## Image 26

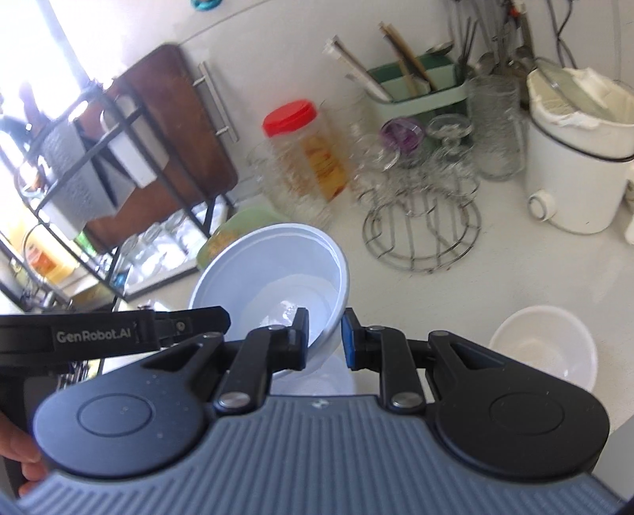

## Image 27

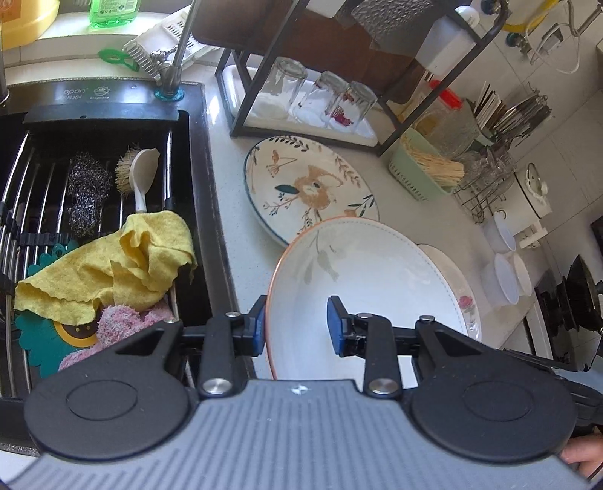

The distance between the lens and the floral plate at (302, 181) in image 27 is 35.8 cm.
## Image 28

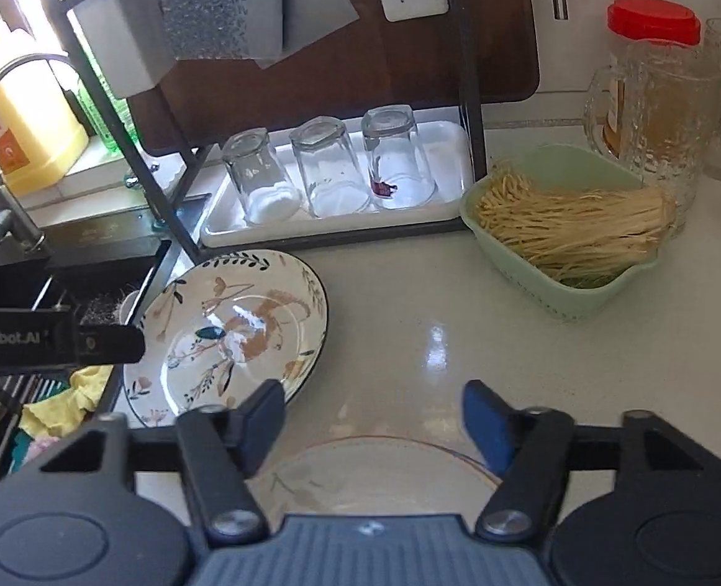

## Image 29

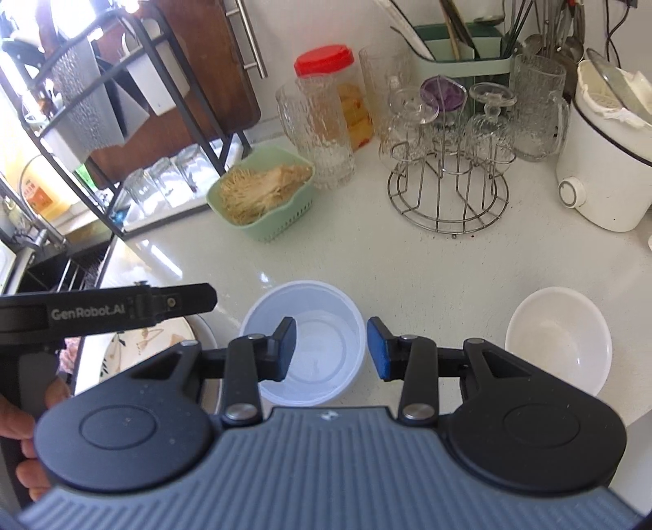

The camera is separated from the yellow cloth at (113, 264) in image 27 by 23.5 cm.
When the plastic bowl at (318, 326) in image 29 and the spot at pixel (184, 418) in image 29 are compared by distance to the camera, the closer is the spot at pixel (184, 418) in image 29.
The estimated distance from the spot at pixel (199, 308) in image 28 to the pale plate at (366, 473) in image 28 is 23.3 cm.
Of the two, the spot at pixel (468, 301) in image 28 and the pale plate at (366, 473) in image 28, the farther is the spot at pixel (468, 301) in image 28.
